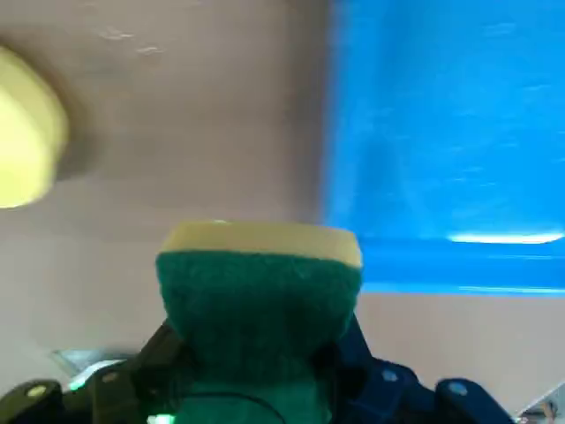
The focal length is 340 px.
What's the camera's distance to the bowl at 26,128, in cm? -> The depth is 20.5 centimetres.
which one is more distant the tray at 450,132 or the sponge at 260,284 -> I think the tray.
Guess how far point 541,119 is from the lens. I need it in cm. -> Estimated at 23.1 centimetres.
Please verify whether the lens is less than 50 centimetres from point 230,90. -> yes
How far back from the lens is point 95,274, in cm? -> 37.3 centimetres or so.
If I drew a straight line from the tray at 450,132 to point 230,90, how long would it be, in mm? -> About 156 millimetres apart.
